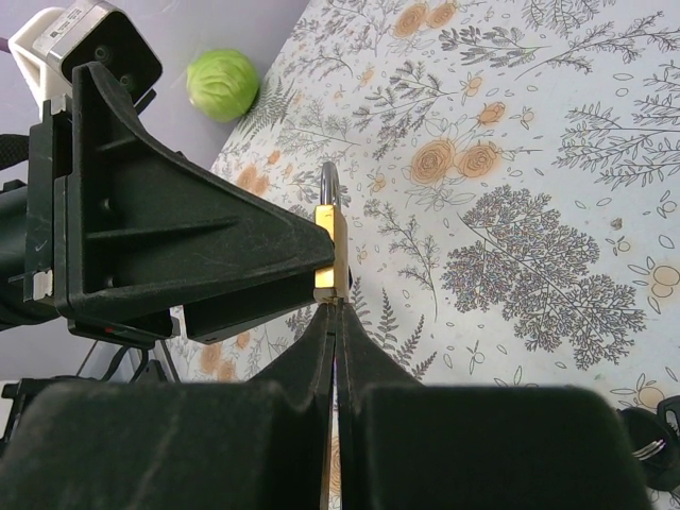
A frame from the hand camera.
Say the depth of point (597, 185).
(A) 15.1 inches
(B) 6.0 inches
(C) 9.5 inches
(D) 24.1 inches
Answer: C
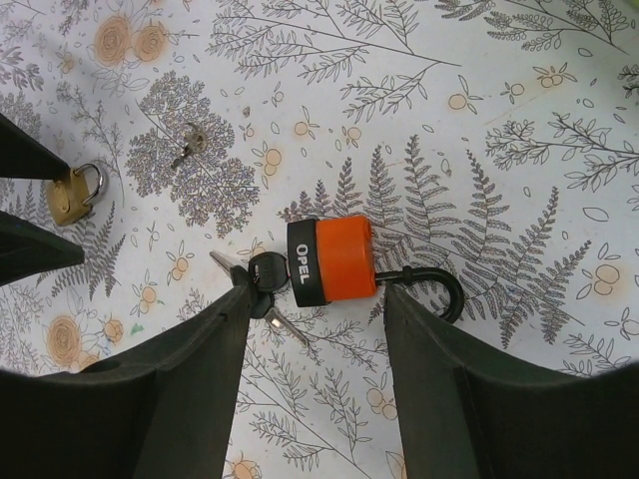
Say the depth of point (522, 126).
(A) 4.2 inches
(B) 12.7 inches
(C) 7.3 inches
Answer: C
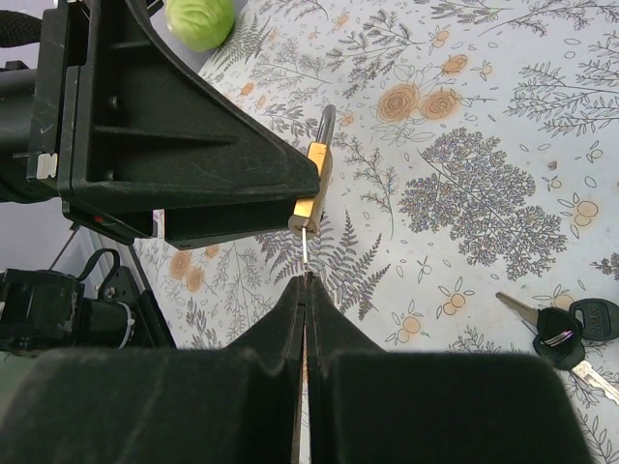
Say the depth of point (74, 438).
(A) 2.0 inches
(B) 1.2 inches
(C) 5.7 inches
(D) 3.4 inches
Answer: B
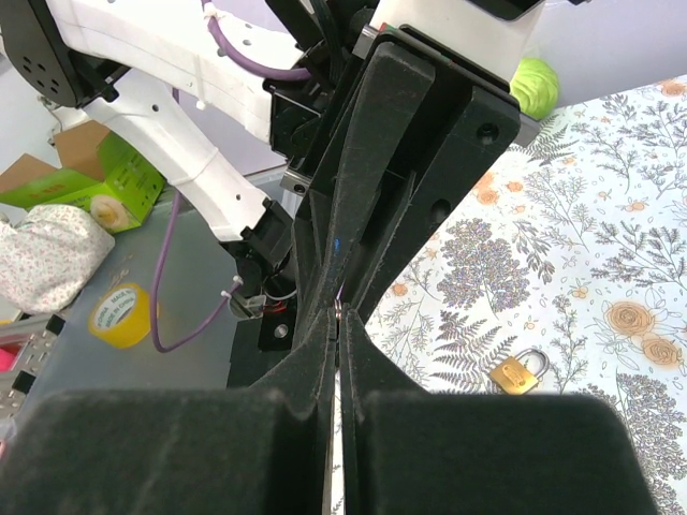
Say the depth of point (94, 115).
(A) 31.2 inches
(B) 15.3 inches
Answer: B
